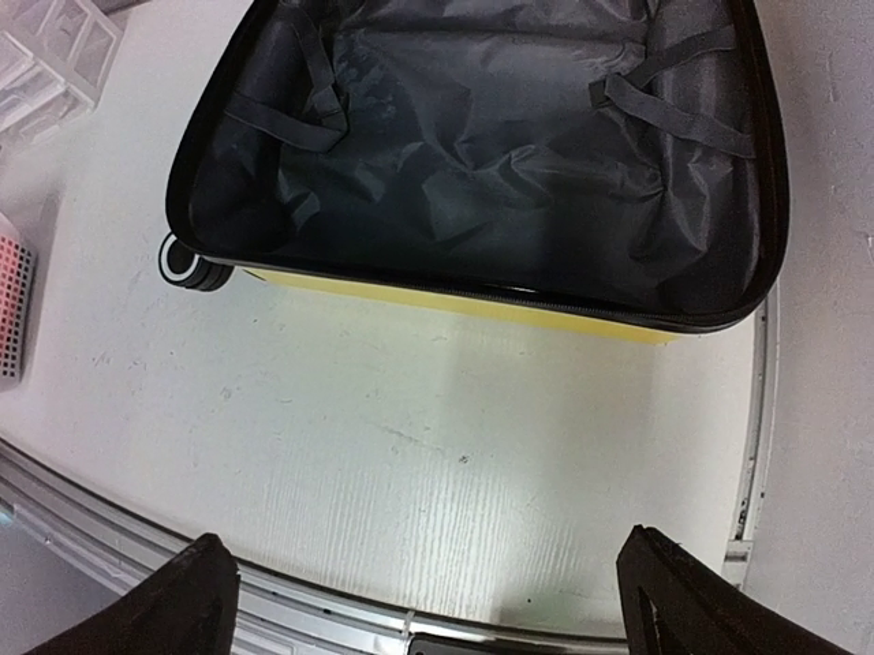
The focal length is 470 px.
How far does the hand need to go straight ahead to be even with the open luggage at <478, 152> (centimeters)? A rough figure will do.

about 32 cm

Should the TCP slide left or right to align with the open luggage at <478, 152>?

right

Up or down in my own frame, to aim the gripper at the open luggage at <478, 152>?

up

